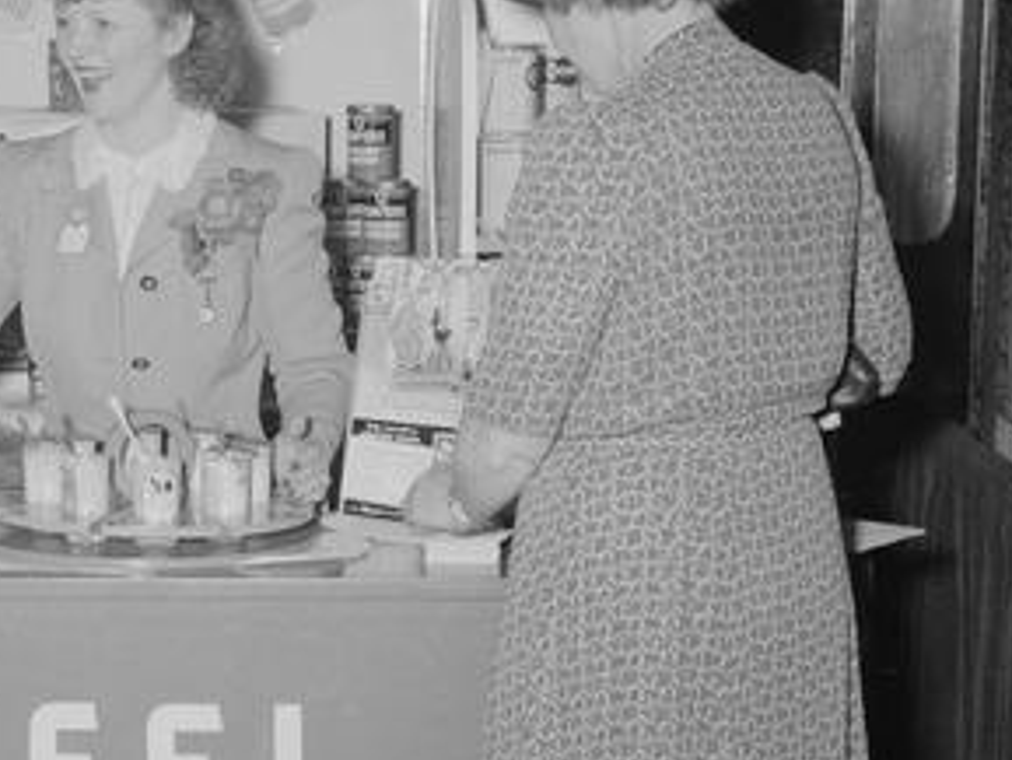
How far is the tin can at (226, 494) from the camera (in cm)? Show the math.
Opposite edges: (223, 439), (223, 537)
Physical span ~ 11.9 cm
Span in pixels = 537 - 439 = 98 px
Focal length ~ 3000 px
Distance from the camera = focal length * physical span / span in pixels = 3000 * 11.9 / 98 = 364.3 cm
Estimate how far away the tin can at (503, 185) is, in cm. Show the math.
Opposite edges: (499, 133), (494, 252)
Physical span ~ 17.2 cm
Span in pixels = sqrt((499 - 494)**2 + (252 - 133)**2) = 119 px
Distance from the camera = focal length * physical span / span in pixels = 3000 * 17.2 / 119 = 433.6 cm
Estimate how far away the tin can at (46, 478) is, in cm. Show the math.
Opposite edges: (43, 434), (44, 522)
Physical span ~ 11.0 cm
Span in pixels = sqrt((44 - 43)**2 + (522 - 434)**2) = 88 px
Distance from the camera = focal length * physical span / span in pixels = 3000 * 11.0 / 88 = 375.0 cm
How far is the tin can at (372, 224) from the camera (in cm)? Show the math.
Opposite edges: (327, 219), (417, 219)
Physical span ~ 13.7 cm
Span in pixels = 417 - 327 = 90 px
Distance from the camera = focal length * physical span / span in pixels = 3000 * 13.7 / 90 = 456.7 cm
